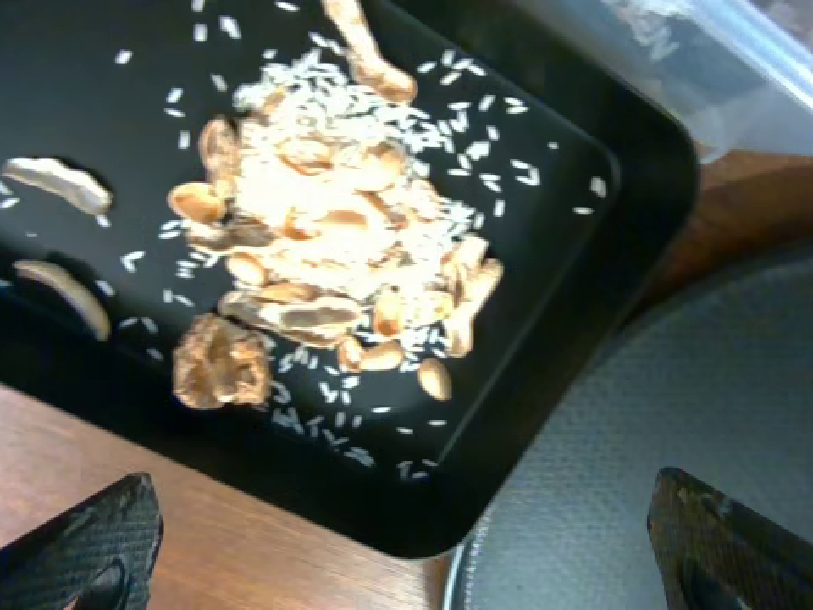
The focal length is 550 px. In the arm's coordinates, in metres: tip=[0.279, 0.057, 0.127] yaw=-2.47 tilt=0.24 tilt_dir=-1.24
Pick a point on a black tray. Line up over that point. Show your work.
Black tray: at (7, 87)
Where the gripper would land: (380, 314)
Error right in the picture ~ -0.133 m
Error up in the picture ~ 0.084 m
Picture right, in the arm's axes = (cos(yaw), sin(yaw)) = (cos(-2.47), sin(-2.47)) = (-0.783, -0.622)
Picture up, in the arm's axes = (-sin(yaw), cos(yaw)) = (0.622, -0.783)
Move = error right * picture right + error up * picture up = -0.133 * (-0.783, -0.622) + 0.084 * (0.622, -0.783) = (0.156, 0.017) m
Target = tip + move = (0.279, 0.057) + (0.156, 0.017) = (0.435, 0.074) m
Distance to move = sqrt(0.156**2 + 0.017**2) = 0.157 m
Lined up before moving (within 0.02 m)? 0.157 >= 0.02, so no
